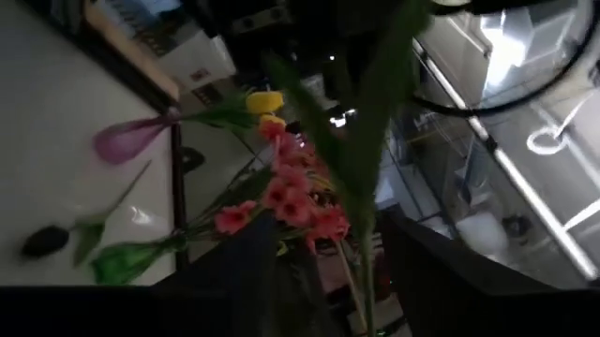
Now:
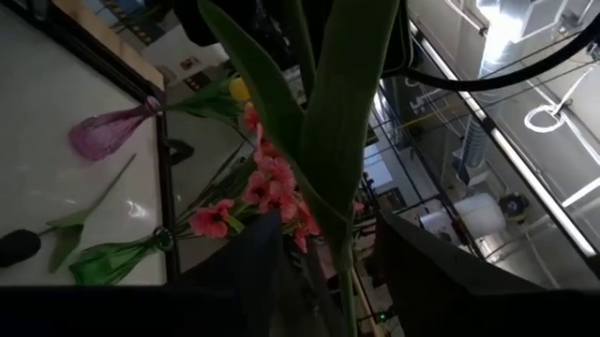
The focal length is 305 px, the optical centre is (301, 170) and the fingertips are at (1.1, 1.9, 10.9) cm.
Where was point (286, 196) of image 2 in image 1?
[301, 200]
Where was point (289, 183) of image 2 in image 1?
[304, 188]
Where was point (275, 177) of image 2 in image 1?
[291, 183]
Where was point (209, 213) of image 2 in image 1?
[234, 213]
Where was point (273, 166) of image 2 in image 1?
[290, 173]
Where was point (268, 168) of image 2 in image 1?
[286, 175]
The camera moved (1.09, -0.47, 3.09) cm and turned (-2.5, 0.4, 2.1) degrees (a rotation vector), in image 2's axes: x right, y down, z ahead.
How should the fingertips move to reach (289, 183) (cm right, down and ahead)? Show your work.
Same point in image 1: (304, 188)
Lens distortion: small, but the point shifts too little to triangulate reliably
Estimated depth ≈ 25.1 cm
Right of the camera = (x - centre x) · depth / focal length = (289 - 301) · 25.1 / 305 = -1.0 cm
Down from the camera = (y - centre y) · depth / focal length = (183 - 170) · 25.1 / 305 = 1.1 cm
Offset = (right, down, depth) - fingertips = (-1.0, 1.1, 25.1) - (1.1, 1.9, 10.9) = (-2.1, -0.8, 14.2) cm
Is that point where the fingertips would close? no
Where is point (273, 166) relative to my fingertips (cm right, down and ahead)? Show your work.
Same point in image 1: (290, 173)
Lens distortion: small
With the camera's turn undone = (290, 173) rotated by (2.5, -0.4, -2.1) degrees = (288, 160)
Shift in x = 288 - 273 = 15 px
Pixels from centre = 288 - 301 = -13 px
Depth = (focal length · move right - pixels from centre · move ahead) / shift = (305 · 1.09 - (-13) · 3.09) / 15 = (332.45 - (-40.17)) / 15 = 372.62 / 15 = 24.8 cm
Right of the camera = (x - centre x) · depth / focal length = (273 - 301) · 24.8 / 305 = -2.3 cm
Down from the camera = (y - centre y) · depth / focal length = (166 - 170) · 24.8 / 305 = -0.3 cm
Offset = (right, down, depth) - fingertips = (-2.3, -0.3, 24.8) - (1.1, 1.9, 10.9) = (-3.4, -2.2, 13.9) cm
Is that point where the fingertips would close? no
